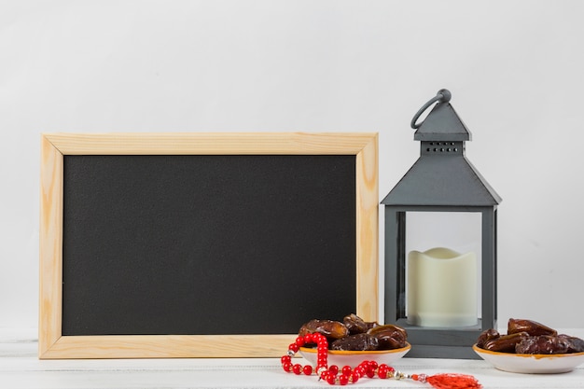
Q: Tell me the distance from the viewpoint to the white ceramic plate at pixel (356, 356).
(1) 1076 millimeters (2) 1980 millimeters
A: (1)
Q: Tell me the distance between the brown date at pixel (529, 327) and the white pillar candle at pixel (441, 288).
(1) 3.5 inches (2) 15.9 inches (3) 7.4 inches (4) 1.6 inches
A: (1)
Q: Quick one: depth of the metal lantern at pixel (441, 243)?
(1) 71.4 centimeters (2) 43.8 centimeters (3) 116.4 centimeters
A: (3)
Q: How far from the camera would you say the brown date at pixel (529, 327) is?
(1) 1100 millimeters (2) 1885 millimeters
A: (1)
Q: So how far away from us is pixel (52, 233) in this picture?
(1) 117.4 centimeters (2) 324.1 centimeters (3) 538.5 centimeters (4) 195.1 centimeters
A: (1)
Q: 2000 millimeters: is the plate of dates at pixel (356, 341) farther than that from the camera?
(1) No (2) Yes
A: (1)
